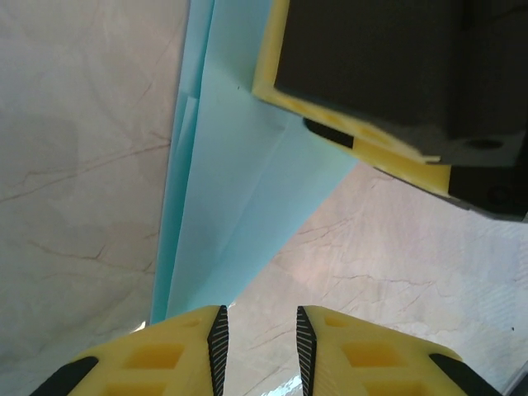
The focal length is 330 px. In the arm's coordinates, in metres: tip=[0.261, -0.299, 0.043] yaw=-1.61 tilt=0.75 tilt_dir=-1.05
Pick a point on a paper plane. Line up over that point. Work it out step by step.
Paper plane: at (231, 190)
Spot straight below the gripper: (214, 294)
Gap right in the image ≈ 0.007 m
Gap up in the image ≈ 0.036 m
Image right, in the arm's axes = (cos(yaw), sin(yaw)) = (cos(-1.61), sin(-1.61)) = (-0.039, -0.999)
Image up, in the arm's axes = (-sin(yaw), cos(yaw)) = (0.999, -0.039)
Move = gap right · image right + gap up · image up = 0.007 · (-0.039, -0.999) + 0.036 · (0.999, -0.039) = (0.036, -0.008) m
Goal = tip + move = (0.261, -0.299) + (0.036, -0.008) = (0.297, -0.307) m
Length of the move = √(0.036² + (-0.008)²) = 0.037 m
Already lined up (within 0.02 m)? 0.037 ≥ 0.02, so no
